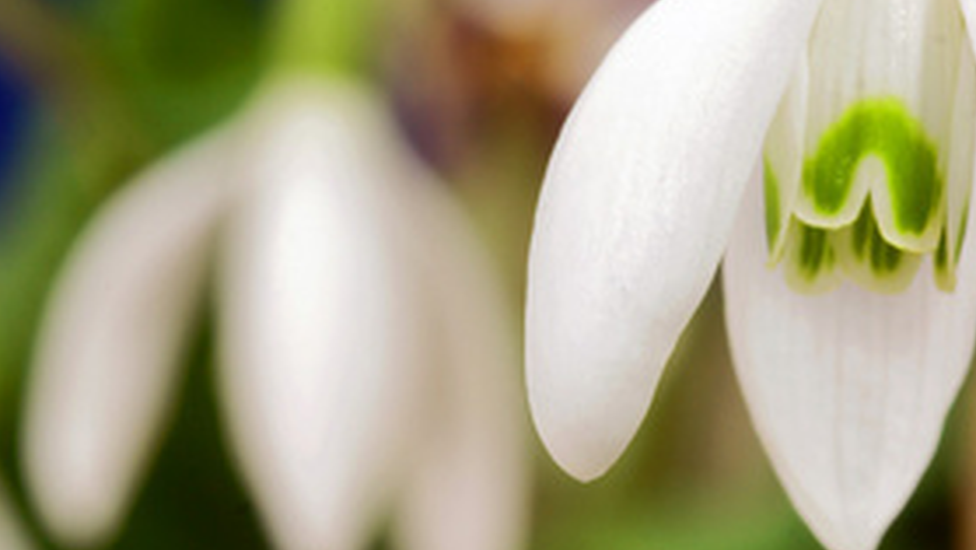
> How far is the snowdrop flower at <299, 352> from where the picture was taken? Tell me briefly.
Approximately 0.124 metres.
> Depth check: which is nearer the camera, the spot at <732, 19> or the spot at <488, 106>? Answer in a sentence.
The spot at <732, 19> is closer.
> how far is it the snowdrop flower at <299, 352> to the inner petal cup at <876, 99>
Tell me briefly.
~0.048 metres
